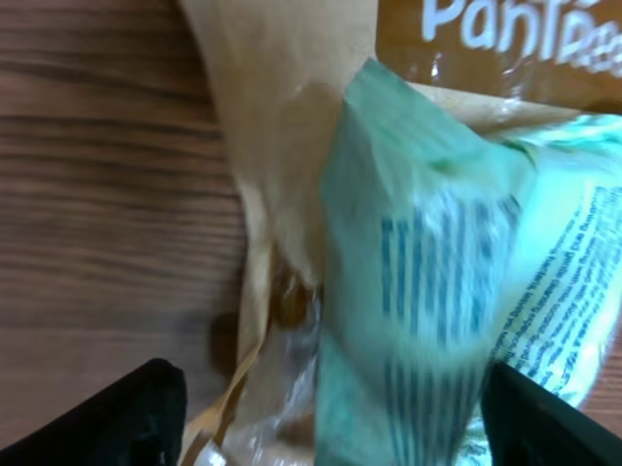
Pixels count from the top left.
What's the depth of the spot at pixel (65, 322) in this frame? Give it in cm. 13.9 centimetres.
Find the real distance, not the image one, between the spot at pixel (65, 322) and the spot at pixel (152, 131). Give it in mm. 71 millimetres.
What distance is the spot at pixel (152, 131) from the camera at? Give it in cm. 11.7 centimetres.
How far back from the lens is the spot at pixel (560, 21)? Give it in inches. 4.3 inches.
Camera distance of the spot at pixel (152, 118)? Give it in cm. 11.5 centimetres.
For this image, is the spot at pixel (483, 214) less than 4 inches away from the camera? Yes.
